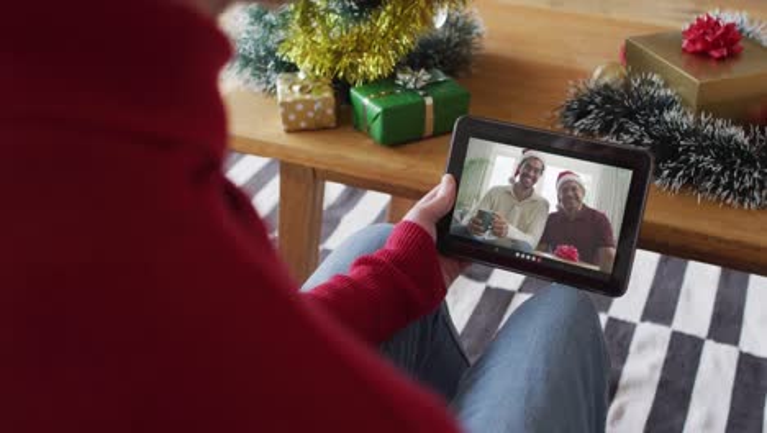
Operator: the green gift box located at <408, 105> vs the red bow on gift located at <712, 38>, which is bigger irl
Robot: The green gift box comes out bigger.
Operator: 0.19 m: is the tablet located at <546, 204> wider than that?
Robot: Yep.
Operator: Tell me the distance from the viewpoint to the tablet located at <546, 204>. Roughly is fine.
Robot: It's roughly 1.7 m from the lens.
